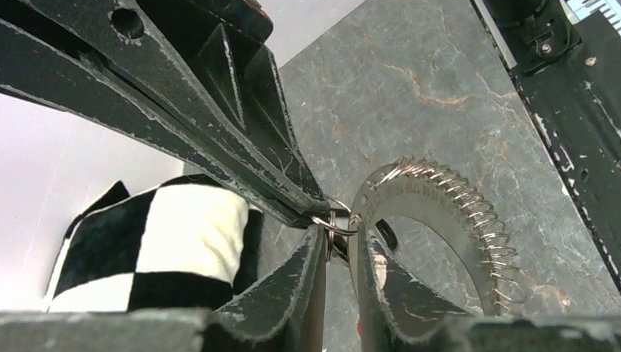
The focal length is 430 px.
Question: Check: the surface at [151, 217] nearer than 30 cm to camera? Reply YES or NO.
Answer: NO

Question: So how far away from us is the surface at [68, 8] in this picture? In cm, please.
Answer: 12.1 cm

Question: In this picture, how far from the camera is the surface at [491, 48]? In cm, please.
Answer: 54.5 cm

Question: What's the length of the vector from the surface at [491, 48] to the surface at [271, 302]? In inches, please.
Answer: 21.9 in

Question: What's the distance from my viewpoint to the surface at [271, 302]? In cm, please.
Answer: 8.4 cm

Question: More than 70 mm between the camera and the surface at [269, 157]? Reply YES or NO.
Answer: YES

